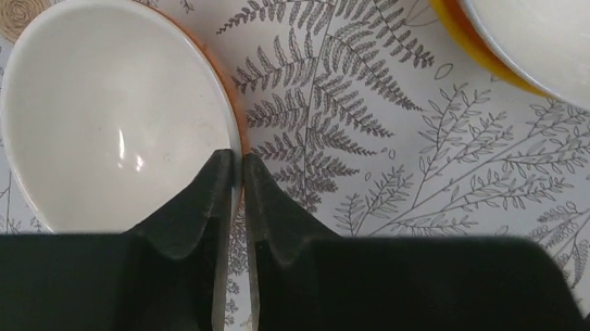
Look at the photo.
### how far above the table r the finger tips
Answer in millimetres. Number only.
68

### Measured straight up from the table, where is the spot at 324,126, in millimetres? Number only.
0

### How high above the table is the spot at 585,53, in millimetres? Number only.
49

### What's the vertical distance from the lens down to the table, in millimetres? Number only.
198

